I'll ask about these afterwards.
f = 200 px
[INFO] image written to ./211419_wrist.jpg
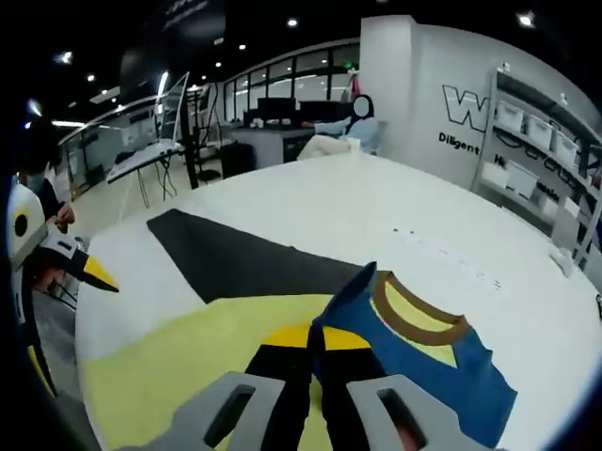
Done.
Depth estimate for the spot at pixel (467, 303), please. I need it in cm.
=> 20.5
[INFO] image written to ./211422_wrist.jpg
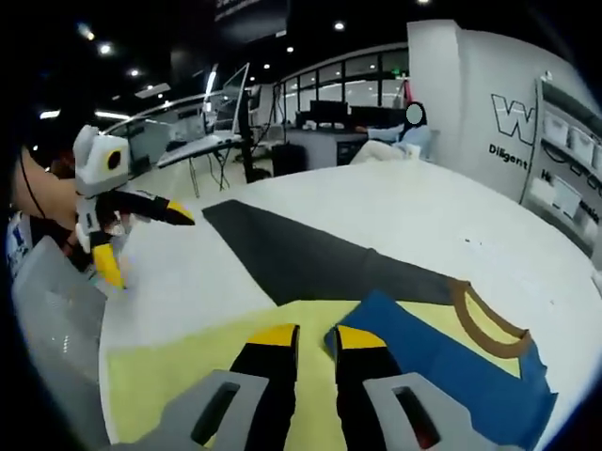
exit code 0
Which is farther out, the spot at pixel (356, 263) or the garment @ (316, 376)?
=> spot at pixel (356, 263)
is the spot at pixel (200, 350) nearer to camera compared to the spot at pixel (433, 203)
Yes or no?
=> Yes
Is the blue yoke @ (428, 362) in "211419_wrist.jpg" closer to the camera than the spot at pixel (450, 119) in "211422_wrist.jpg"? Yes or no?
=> Yes
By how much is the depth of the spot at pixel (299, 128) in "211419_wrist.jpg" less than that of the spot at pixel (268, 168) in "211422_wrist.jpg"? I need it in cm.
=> 127.0
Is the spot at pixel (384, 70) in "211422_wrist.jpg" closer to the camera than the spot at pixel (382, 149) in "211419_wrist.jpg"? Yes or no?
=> No
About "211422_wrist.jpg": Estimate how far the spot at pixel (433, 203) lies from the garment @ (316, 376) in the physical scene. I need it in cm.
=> 43.8
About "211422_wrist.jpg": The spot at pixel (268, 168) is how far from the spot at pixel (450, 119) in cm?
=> 289.2
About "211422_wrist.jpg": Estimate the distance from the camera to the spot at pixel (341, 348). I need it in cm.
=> 8.5
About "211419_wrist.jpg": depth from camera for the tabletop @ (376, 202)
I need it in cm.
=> 44.5
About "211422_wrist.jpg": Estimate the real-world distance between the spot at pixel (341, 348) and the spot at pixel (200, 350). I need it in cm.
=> 14.4
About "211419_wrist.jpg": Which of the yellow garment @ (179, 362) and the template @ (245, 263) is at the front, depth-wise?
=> yellow garment
